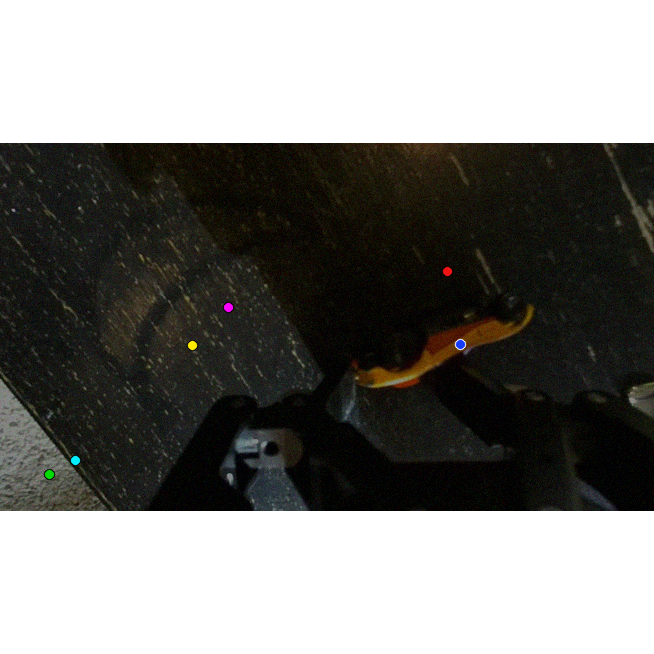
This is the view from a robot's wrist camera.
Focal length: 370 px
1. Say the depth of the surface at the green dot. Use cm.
56.8 cm.
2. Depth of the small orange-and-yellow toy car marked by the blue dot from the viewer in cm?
14.5 cm.
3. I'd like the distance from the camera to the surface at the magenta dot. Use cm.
15.6 cm.
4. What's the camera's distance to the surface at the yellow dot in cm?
15.7 cm.
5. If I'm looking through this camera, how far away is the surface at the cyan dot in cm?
16.1 cm.
